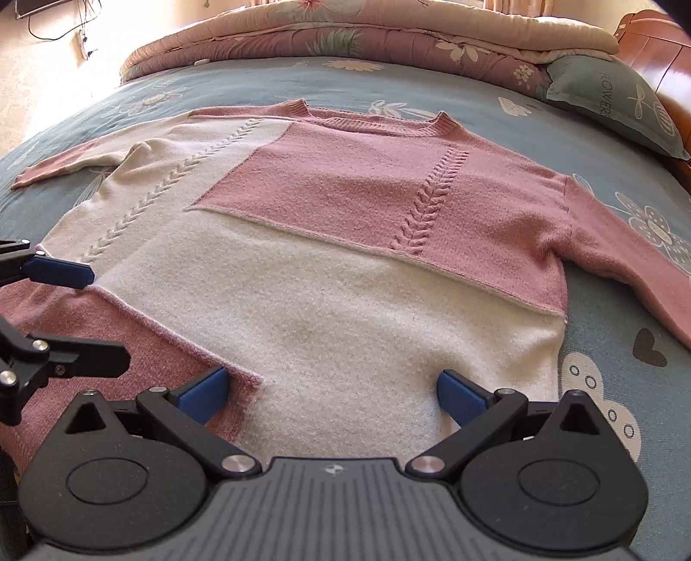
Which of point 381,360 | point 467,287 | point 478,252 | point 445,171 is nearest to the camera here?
point 381,360

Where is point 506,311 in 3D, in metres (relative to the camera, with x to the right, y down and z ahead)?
(0.101, 0.008, 0.169)

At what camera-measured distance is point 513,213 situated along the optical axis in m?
0.214

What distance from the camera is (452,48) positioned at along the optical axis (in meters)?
0.629

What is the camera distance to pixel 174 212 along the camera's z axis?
0.775ft

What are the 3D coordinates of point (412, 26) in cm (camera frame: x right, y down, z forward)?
(21.7, -75.2, 63.7)

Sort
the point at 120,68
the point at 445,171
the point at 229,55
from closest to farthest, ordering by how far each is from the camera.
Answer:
the point at 445,171
the point at 229,55
the point at 120,68

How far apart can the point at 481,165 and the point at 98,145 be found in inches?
21.78

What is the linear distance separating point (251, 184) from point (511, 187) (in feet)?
0.747

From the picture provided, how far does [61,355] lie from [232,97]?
52.1 cm

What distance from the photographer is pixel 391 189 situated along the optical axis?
0.768 ft

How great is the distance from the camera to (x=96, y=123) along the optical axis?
49.7 centimetres

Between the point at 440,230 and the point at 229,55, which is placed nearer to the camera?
the point at 440,230

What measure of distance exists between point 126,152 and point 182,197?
0.186 meters

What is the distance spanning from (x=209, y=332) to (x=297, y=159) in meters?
0.191

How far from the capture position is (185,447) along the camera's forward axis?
6.2cm

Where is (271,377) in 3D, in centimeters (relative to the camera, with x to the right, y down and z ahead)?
(-2.9, 3.8, 14.8)

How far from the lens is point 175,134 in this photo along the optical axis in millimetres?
351

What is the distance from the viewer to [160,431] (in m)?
0.069

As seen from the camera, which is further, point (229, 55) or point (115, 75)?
point (115, 75)

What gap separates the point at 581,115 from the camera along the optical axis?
20.33 inches

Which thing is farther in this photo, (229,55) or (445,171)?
(229,55)

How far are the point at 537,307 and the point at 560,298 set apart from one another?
23 millimetres
